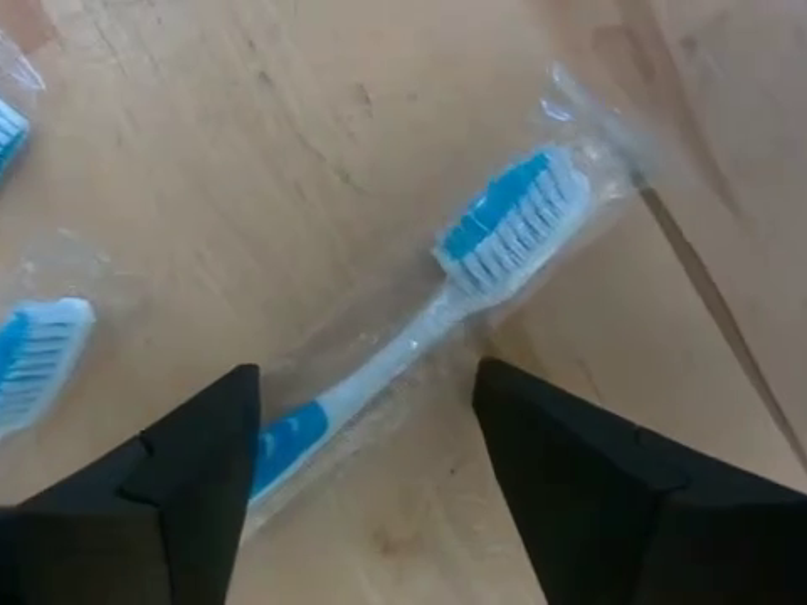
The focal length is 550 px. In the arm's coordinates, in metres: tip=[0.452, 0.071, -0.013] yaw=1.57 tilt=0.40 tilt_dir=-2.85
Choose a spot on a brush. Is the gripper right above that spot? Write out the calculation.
Brush: pixel (525, 217)
Spot straight below the gripper: (383, 390)
Offset right in the picture: about 0.025 m
Offset up in the picture: about 0.032 m
Picture right, in the arm's axes = (cos(yaw), sin(yaw)) = (cos(1.57), sin(1.57)) = (0.001, 1.000)
Picture up, in the arm's axes = (-sin(yaw), cos(yaw)) = (-1.000, 0.001)
Move = offset right * picture right + offset up * picture up = 0.025 * (0.001, 1.000) + 0.032 * (-1.000, 0.001) = (-0.032, 0.025) m
Target = tip + move = (0.452, 0.071) + (-0.032, 0.025) = (0.420, 0.096) m
Length of the move = sqrt((-0.032)^2 + 0.025^2) = 0.041 m
Lined up (within 0.02 m)? 0.041 >= 0.02, so no
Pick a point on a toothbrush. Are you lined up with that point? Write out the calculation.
Toothbrush: pixel (17, 372)
Spot straight below the gripper: (383, 390)
Offset right in the picture: about -0.063 m
Offset up in the picture: about 0.005 m
Picture right, in the arm's axes = (cos(yaw), sin(yaw)) = (cos(1.57), sin(1.57)) = (0.001, 1.000)
Picture up, in the arm's axes = (-sin(yaw), cos(yaw)) = (-1.000, 0.001)
Move = offset right * picture right + offset up * picture up = -0.063 * (0.001, 1.000) + 0.005 * (-1.000, 0.001) = (-0.005, -0.063) m
Target = tip + move = (0.452, 0.071) + (-0.005, -0.063) = (0.447, 0.008) m
Length of the move = sqrt((-0.005)^2 + (-0.063)^2) = 0.063 m
Lined up (within 0.02 m)? 0.063 >= 0.02, so no
